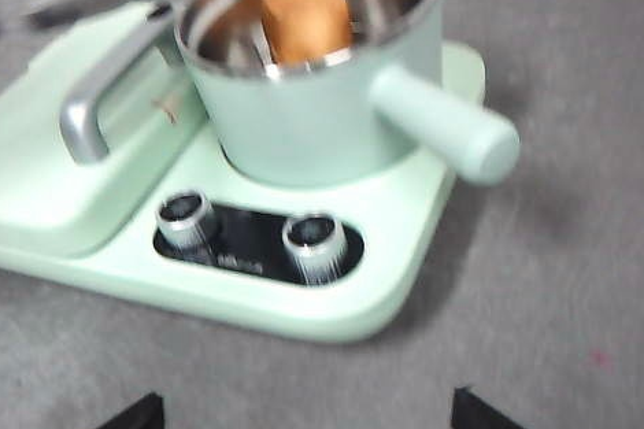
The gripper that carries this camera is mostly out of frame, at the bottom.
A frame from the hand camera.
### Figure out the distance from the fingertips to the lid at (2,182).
34.6 cm

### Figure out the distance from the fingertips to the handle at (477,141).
19.5 cm

